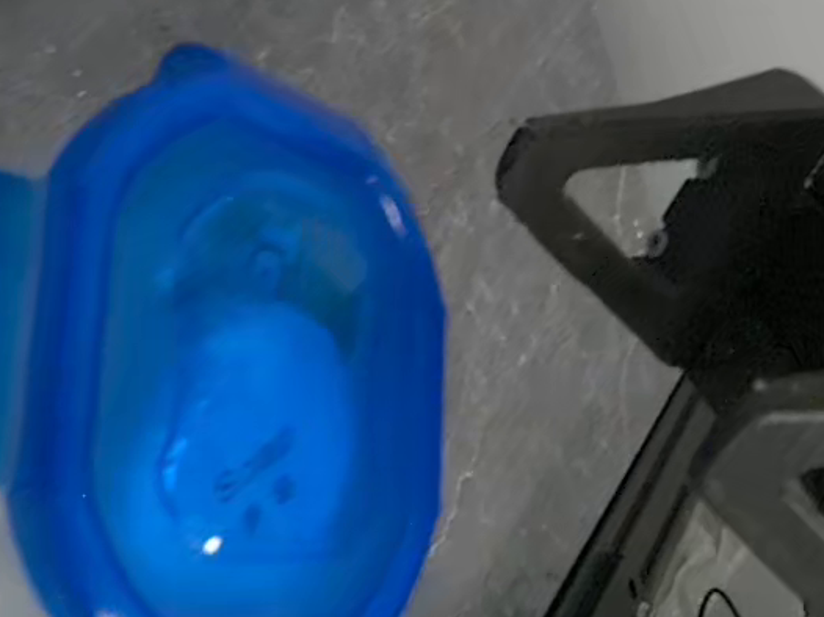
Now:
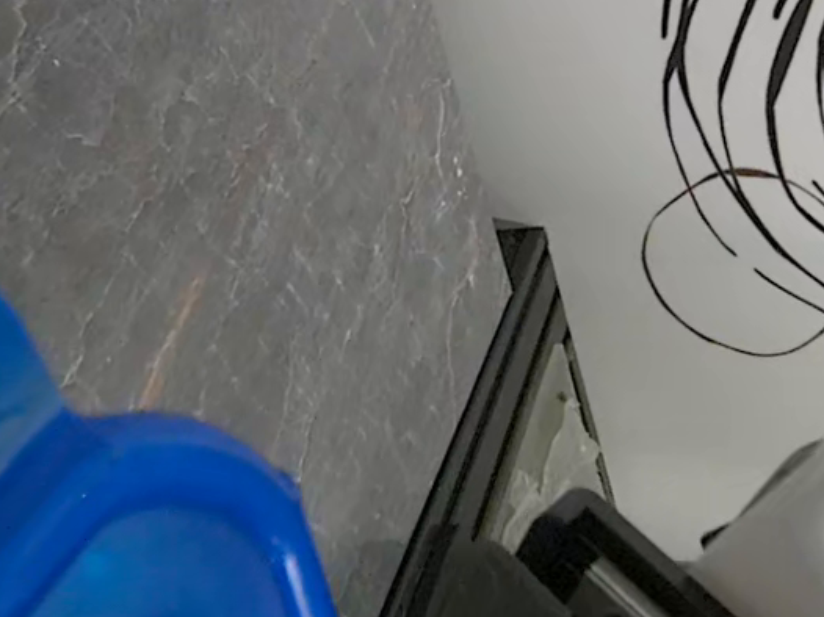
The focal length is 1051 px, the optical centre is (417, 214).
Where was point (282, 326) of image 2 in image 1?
[462, 340]
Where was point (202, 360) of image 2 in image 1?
hidden
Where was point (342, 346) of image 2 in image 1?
[517, 369]
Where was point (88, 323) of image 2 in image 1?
hidden
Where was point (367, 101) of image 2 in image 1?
hidden
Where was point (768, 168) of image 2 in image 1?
out of view
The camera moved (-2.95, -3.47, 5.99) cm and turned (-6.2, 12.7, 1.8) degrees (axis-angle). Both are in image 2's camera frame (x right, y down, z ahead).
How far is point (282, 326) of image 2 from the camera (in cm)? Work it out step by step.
In image 1: (462, 340)
Lens distortion: small, but non-square pixels can throw off triangulation
Depth by eye: about 37.6 cm
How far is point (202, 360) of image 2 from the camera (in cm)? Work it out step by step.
In image 1: hidden, so can't triangulate
Depth by eye: about 33.2 cm
